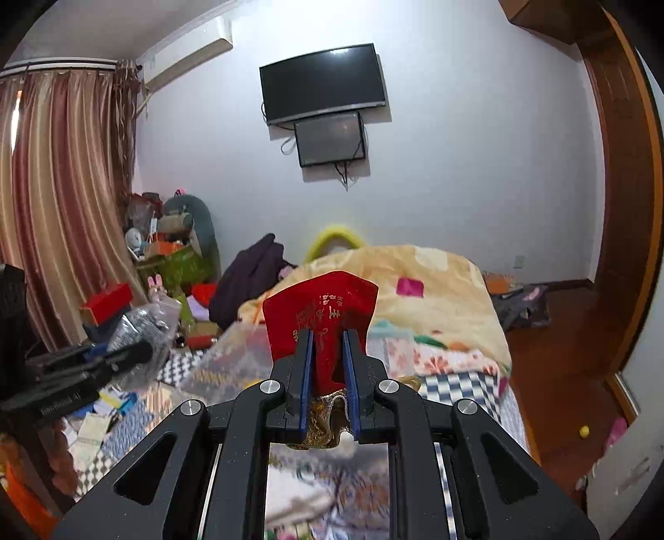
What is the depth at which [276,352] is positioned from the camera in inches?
5.67

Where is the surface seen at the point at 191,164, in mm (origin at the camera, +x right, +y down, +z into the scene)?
(-1009, -844, 1632)

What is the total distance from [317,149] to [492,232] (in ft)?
4.024

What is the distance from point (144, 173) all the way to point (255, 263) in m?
1.723

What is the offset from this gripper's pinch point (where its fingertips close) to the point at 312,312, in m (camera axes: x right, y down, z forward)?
(-0.007, -0.018, 0.002)

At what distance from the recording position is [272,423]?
0.217 feet

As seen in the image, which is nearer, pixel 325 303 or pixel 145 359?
pixel 325 303

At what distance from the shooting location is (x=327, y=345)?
0.118 meters

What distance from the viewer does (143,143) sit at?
5.318ft

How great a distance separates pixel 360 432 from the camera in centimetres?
6.5

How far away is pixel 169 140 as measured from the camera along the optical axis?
158.0 centimetres

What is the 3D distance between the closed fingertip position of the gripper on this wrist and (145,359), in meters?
0.147

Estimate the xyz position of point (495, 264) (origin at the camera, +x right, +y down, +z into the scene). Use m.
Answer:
(1.177, -0.077, 1.478)

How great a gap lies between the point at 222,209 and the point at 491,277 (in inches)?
74.57

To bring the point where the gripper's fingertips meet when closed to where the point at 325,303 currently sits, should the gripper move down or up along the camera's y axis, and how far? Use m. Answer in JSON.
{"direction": "up", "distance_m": 0.023}

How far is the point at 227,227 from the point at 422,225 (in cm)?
135.6

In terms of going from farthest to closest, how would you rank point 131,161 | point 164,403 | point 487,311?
point 131,161 > point 487,311 > point 164,403

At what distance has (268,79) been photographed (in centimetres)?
123.7

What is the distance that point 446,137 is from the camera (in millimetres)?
1242

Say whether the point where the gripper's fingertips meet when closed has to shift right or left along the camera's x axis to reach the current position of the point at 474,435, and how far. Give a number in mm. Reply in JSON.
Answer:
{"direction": "right", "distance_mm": 40}

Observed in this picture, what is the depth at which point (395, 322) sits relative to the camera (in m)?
0.585

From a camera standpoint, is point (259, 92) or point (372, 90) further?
point (259, 92)

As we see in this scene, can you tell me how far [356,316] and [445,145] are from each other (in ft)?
5.104

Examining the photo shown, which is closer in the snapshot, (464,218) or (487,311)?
(487,311)

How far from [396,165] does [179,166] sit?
1602 mm

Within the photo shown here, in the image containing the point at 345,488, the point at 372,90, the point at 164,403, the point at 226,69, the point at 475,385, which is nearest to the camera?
the point at 345,488

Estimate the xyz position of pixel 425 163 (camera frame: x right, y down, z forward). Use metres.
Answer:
(0.607, -0.672, 1.340)
